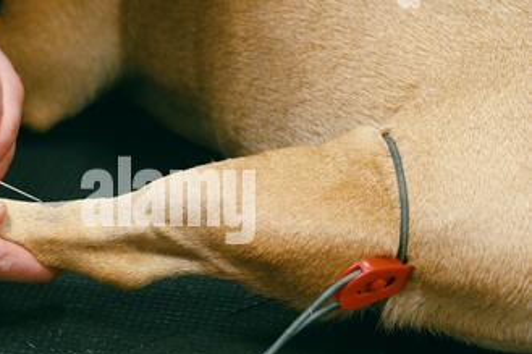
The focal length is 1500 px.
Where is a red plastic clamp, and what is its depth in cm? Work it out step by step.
Position in the image: (372, 282)
Opposite edges: (337, 299), (411, 265)
Size in the image = √((411 − 337)² + (299 − 265)²) = 81 px
Actual size ≈ 3.6 cm
Depth = focal length × actual size / size in the image = 1500 × 3.6 / 81 = 66.7 cm
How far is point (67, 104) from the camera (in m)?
0.89
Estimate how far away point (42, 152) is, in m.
0.86
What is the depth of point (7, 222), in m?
0.69
